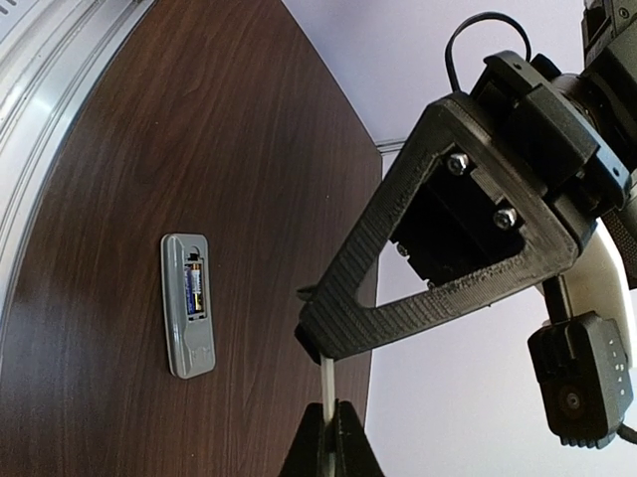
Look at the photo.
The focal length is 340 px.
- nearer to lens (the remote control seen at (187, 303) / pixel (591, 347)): pixel (591, 347)
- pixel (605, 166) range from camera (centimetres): 7.2
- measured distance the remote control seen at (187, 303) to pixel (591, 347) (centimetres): 28.5
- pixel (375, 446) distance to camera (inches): 26.7
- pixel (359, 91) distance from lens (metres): 0.748
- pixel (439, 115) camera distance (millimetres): 95
